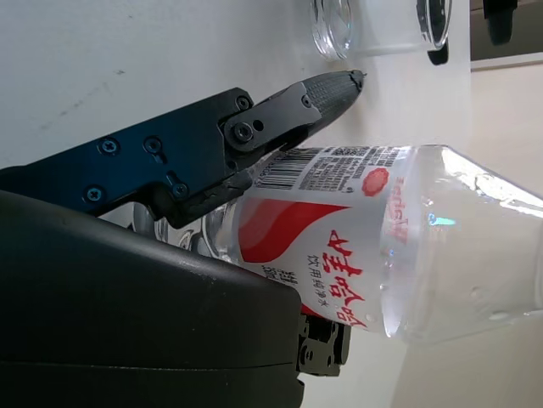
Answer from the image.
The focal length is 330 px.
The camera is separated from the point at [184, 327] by 6.1 cm.
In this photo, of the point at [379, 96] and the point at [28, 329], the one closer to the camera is the point at [28, 329].
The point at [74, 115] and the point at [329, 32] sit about 17.6 cm from each other.
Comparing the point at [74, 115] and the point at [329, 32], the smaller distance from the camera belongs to the point at [74, 115].
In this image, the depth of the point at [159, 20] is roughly 13.8 cm.
